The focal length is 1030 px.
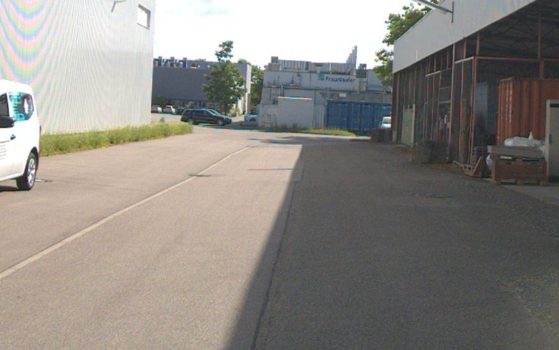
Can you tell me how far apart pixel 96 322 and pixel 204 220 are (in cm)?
731

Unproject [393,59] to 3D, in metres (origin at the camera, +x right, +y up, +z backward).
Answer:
(6.69, 6.42, -60.13)

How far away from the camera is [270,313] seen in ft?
26.4

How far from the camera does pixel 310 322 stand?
770 cm

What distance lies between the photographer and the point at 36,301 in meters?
8.66

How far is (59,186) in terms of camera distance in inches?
772

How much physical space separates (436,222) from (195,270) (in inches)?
223

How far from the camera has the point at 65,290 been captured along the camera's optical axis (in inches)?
359

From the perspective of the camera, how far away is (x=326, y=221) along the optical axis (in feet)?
49.1

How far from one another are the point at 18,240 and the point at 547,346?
7.02 m

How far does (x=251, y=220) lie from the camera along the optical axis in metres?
14.9

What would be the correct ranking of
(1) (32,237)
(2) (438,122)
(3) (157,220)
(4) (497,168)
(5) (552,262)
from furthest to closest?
(2) (438,122) > (4) (497,168) > (3) (157,220) > (1) (32,237) > (5) (552,262)

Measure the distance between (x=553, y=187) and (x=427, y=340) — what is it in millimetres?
17051

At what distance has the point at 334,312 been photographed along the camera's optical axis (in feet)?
26.8

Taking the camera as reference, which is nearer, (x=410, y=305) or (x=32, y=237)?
(x=410, y=305)

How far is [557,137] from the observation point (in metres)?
25.3

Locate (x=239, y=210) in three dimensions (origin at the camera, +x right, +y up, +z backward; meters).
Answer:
(-0.62, -0.53, -16.34)

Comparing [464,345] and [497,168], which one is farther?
[497,168]

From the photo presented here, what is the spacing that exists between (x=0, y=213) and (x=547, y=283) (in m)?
8.04

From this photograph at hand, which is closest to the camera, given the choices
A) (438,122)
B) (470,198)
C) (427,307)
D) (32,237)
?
(427,307)

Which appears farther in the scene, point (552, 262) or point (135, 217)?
point (135, 217)

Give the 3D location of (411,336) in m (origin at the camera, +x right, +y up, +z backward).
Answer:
(0.93, -1.07, -7.29)

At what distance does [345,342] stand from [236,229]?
6.66m
